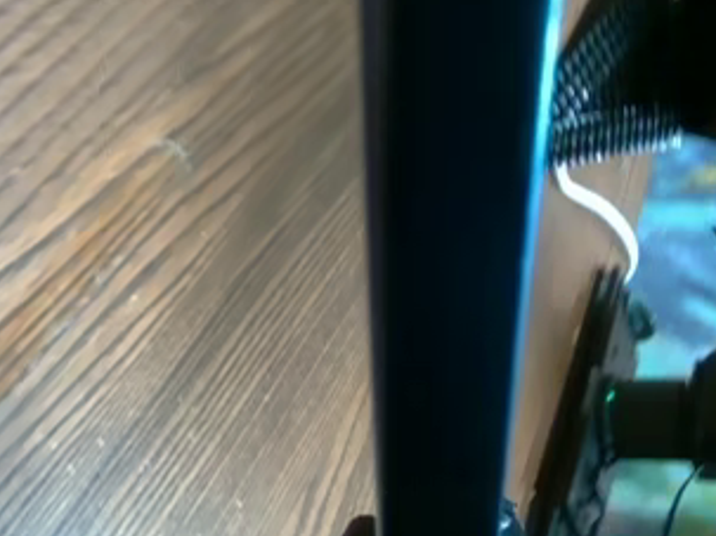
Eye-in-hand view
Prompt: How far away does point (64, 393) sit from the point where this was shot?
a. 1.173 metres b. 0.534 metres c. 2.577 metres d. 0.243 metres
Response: d

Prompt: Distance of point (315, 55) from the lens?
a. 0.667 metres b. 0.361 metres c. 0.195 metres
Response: b

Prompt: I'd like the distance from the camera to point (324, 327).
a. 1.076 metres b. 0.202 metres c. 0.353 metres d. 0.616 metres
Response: c

